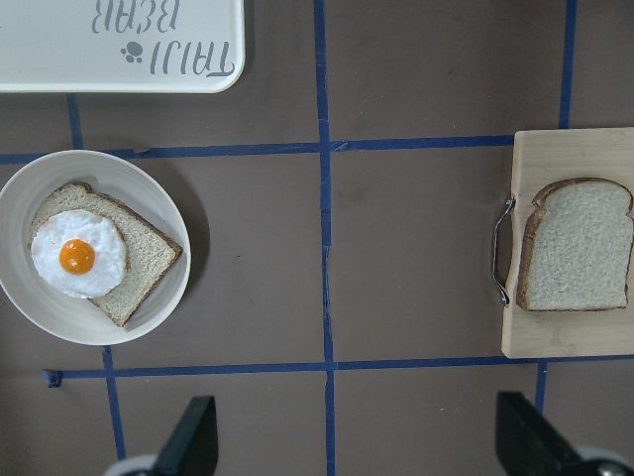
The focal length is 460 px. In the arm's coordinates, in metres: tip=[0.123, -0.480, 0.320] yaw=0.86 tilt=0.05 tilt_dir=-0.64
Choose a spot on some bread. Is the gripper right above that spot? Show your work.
Bread: at (580, 228)
Spot straight below the gripper: (330, 244)
Offset right in the image ≈ 0.246 m
Offset up in the image ≈ 0.014 m
Image right, in the arm's axes = (cos(yaw), sin(yaw)) = (cos(0.86), sin(0.86)) = (0.652, 0.758)
Image up, in the arm's axes = (-sin(yaw), cos(yaw)) = (-0.758, 0.652)
Move = offset right · image right + offset up · image up = 0.246 · (0.652, 0.758) + 0.014 · (-0.758, 0.652) = (0.150, 0.196) m
Goal = tip + move = (0.123, -0.480) + (0.150, 0.196) = (0.273, -0.284) m
Distance to move = √(0.150² + 0.196²) = 0.247 m
Lined up (within 0.02 m)? 0.247 ≥ 0.02, so no
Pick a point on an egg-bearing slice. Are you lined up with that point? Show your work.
Egg-bearing slice: at (77, 247)
Spot straight below the gripper: (330, 244)
Offset right in the image ≈ -0.247 m
Offset up in the image ≈ 0.010 m
Image right, in the arm's axes = (cos(yaw), sin(yaw)) = (cos(0.86), sin(0.86)) = (0.652, 0.758)
Image up, in the arm's axes = (-sin(yaw), cos(yaw)) = (-0.758, 0.652)
Move = offset right · image right + offset up · image up = -0.247 · (0.652, 0.758) + 0.010 · (-0.758, 0.652) = (-0.169, -0.181) m
Goal = tip + move = (0.123, -0.480) + (-0.169, -0.181) = (-0.046, -0.661) m
Distance to move = √((-0.169)² + (-0.181)²) = 0.248 m
Lined up (within 0.02 m)? 0.248 ≥ 0.02, so no
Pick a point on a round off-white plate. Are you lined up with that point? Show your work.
Round off-white plate: at (69, 317)
Spot straight below the gripper: (330, 244)
Offset right in the image ≈ -0.274 m
Offset up in the image ≈ -0.068 m
Image right, in the arm's axes = (cos(yaw), sin(yaw)) = (cos(0.86), sin(0.86)) = (0.652, 0.758)
Image up, in the arm's axes = (-sin(yaw), cos(yaw)) = (-0.758, 0.652)
Move = offset right · image right + offset up · image up = -0.274 · (0.652, 0.758) + (-0.068) · (-0.758, 0.652) = (-0.127, -0.252) m
Goal = tip + move = (0.123, -0.480) + (-0.127, -0.252) = (-0.004, -0.732) m
Distance to move = √((-0.127)² + (-0.252)²) = 0.282 m
Lined up (within 0.02 m)? 0.282 ≥ 0.02, so no
